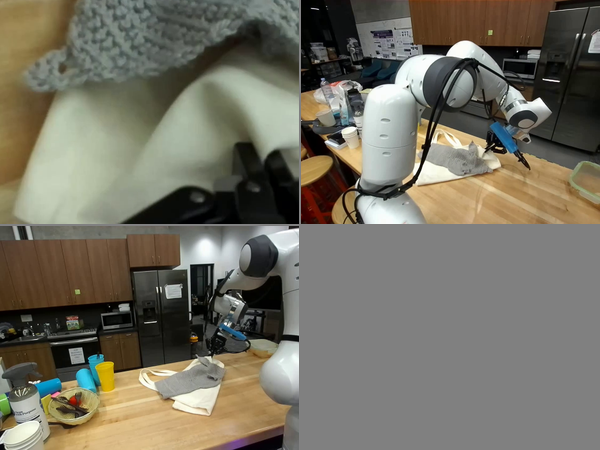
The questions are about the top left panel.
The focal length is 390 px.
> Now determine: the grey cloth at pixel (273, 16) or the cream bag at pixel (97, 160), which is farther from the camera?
It's the cream bag.
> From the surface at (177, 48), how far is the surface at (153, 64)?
~0.013 meters
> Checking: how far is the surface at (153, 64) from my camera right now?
Roughly 0.180 meters from the viewpoint.
